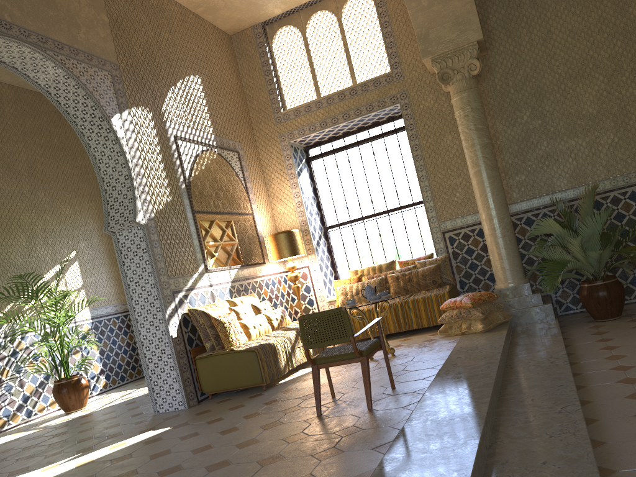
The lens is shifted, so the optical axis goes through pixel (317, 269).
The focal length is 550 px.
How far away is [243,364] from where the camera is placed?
895 centimetres

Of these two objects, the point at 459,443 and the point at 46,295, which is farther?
the point at 46,295

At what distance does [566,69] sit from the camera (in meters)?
11.1

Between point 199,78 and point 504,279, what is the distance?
763 centimetres

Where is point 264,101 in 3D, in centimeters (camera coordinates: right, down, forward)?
(-132, -413, 1354)

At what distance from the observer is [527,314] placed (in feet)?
34.4

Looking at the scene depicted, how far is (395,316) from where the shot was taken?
11.3 meters

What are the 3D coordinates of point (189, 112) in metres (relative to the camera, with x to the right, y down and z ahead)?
(-2.60, -3.17, 11.14)

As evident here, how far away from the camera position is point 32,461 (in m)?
7.79

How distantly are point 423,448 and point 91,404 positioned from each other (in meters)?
9.93

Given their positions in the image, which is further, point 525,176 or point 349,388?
point 525,176

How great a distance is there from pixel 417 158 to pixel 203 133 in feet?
15.4

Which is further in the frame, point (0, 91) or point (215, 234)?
point (0, 91)

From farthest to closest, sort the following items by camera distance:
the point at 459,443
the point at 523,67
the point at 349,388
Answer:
the point at 523,67 > the point at 349,388 > the point at 459,443

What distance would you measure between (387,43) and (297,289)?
19.4 ft

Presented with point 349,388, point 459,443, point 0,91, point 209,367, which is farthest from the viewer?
point 0,91

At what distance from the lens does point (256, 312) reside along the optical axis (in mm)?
10859

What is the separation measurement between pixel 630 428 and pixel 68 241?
13.2 meters

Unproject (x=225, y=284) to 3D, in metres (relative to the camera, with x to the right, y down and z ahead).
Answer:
(-1.83, 0.31, 10.91)

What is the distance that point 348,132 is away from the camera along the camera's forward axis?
1381 cm

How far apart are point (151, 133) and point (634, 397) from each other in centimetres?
834

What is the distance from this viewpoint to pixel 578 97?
1104cm

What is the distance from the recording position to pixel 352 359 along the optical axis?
653 centimetres
